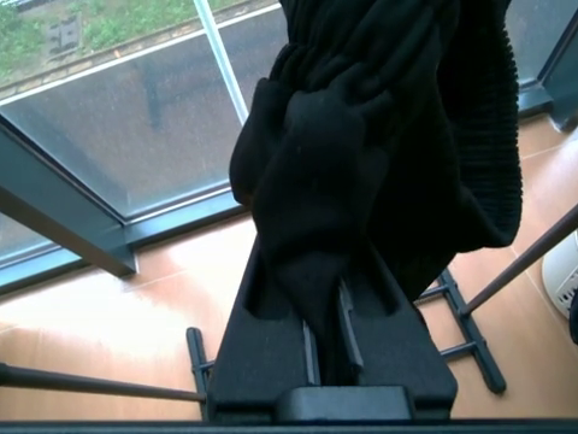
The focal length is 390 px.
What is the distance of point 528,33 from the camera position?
1109mm

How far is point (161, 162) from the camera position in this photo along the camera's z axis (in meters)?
1.135

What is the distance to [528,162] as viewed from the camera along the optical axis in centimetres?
129.5

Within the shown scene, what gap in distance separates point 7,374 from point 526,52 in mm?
1425

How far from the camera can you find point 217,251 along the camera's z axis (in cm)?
130.1

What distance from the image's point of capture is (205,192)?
131.8cm

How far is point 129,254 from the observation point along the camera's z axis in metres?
1.290

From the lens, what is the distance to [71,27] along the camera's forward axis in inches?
28.54

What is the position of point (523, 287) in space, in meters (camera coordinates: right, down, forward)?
(0.670, 0.202, 1.141)

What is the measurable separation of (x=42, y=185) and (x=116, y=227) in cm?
34.7

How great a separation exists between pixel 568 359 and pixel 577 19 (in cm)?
92.5

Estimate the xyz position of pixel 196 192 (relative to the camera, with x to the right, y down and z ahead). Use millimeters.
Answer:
(-310, -83, 1311)

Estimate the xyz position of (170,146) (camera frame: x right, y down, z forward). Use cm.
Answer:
(-33.2, -19.7, 109.0)

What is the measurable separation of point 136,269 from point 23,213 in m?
0.483

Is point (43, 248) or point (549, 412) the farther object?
point (43, 248)

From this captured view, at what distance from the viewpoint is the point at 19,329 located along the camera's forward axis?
1285mm

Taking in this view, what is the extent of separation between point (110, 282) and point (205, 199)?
42.4 centimetres

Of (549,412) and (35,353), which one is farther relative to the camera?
(35,353)

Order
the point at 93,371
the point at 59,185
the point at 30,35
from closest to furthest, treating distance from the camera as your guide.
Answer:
1. the point at 30,35
2. the point at 59,185
3. the point at 93,371

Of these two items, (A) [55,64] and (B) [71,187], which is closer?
(A) [55,64]

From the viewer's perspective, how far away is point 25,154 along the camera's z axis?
89.4cm

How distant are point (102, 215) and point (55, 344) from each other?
0.462m

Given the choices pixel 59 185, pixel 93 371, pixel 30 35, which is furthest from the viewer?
pixel 93 371
